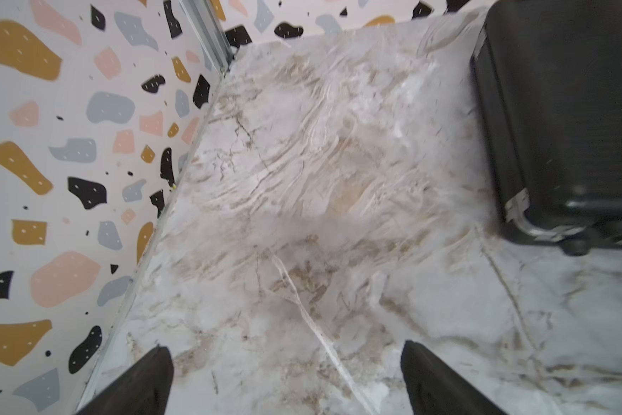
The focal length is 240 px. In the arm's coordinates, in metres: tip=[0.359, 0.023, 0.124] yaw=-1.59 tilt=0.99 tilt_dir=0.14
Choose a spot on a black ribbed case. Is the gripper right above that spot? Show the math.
Black ribbed case: pixel (559, 121)
Going straight down, the gripper lands at: (321, 358)
Error right in the picture ≈ 0.171 m
Error up in the picture ≈ 0.125 m
Picture right, in the arm's axes = (cos(yaw), sin(yaw)) = (cos(-1.59), sin(-1.59)) = (-0.019, -1.000)
Picture up, in the arm's axes = (-sin(yaw), cos(yaw)) = (1.000, -0.019)
Move = error right × picture right + error up × picture up = 0.171 × (-0.019, -1.000) + 0.125 × (1.000, -0.019) = (0.122, -0.173) m
Goal = tip + move = (0.359, 0.023) + (0.122, -0.173) = (0.481, -0.150) m
Distance to move = √(0.122² + (-0.173)²) = 0.212 m
Lined up (within 0.02 m)? 0.212 ≥ 0.02, so no
